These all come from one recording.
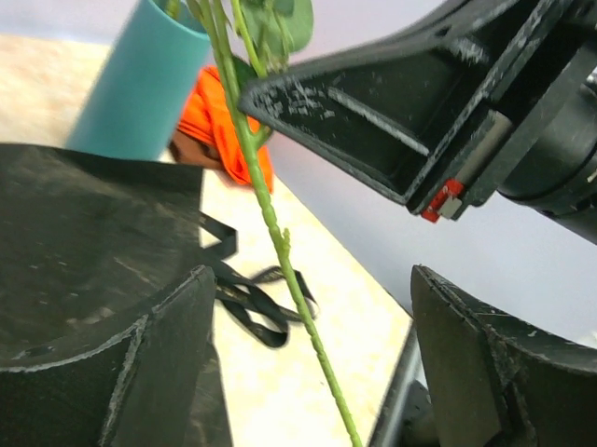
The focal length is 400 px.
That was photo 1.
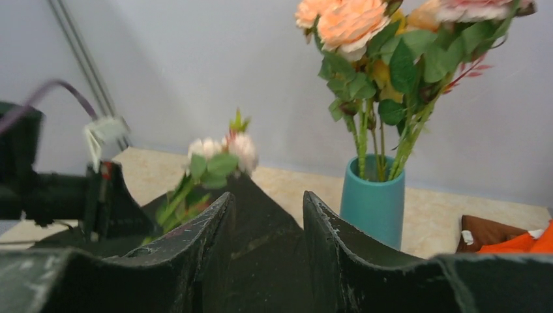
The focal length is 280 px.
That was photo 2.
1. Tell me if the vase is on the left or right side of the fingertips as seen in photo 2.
right
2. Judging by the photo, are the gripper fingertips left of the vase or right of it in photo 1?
right
